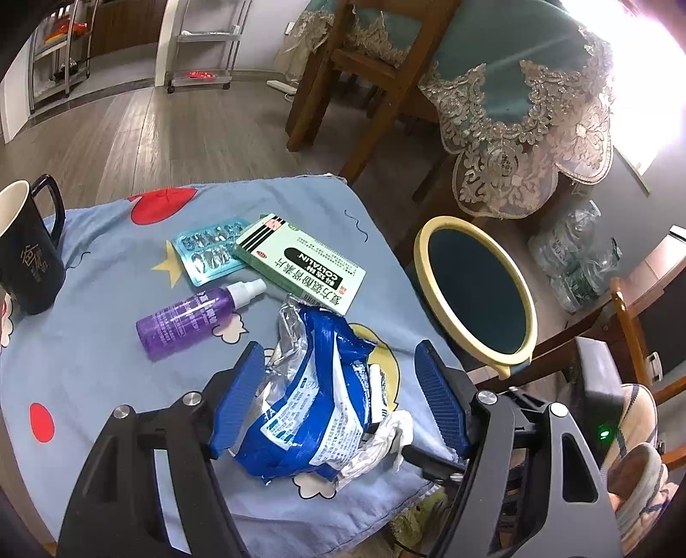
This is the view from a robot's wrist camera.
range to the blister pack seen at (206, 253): 9.2 in
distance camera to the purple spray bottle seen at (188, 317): 7.3 in
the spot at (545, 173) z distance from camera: 12.2 in
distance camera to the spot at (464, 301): 19.9 in
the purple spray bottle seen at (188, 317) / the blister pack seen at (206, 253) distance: 2.9 in
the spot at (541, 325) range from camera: 33.4 in
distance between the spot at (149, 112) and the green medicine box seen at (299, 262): 45.4 in
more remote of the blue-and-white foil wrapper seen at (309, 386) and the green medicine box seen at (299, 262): The green medicine box
